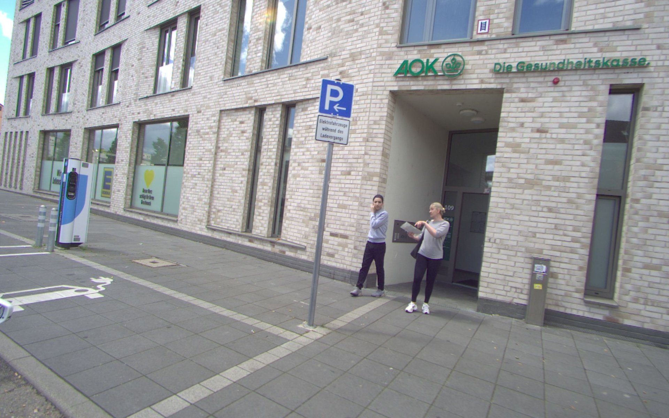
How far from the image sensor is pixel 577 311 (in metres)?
5.38

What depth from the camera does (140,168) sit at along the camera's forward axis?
43.4 ft

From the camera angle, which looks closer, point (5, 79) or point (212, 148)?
point (212, 148)

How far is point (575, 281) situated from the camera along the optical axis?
5.42m

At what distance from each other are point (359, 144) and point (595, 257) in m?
4.46

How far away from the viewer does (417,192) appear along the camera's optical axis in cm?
797

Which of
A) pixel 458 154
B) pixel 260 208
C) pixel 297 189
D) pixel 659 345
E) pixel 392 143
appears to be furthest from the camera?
pixel 458 154

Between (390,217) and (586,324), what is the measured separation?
3.40 metres

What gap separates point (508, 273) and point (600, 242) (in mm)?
1461

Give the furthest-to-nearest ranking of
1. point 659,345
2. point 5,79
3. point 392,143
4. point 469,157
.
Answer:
point 5,79
point 469,157
point 392,143
point 659,345

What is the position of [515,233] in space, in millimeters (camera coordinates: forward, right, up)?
(5803, 3036, -252)

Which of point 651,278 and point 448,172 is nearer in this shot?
point 651,278

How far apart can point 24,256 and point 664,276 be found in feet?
34.3

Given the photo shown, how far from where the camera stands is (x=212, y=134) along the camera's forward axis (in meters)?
10.0

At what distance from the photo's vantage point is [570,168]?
18.0 ft

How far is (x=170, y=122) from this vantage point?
39.0 ft

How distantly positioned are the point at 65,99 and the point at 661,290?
24293 millimetres

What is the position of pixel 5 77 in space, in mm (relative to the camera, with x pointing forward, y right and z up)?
(22273, -21403, 8795)

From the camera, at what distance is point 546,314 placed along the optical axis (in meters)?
5.42

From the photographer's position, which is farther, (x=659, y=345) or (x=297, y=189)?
(x=297, y=189)

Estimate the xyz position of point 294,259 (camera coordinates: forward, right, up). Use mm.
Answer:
(7785, -934, -897)

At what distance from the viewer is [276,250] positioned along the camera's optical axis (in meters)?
8.17

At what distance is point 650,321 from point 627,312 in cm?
28
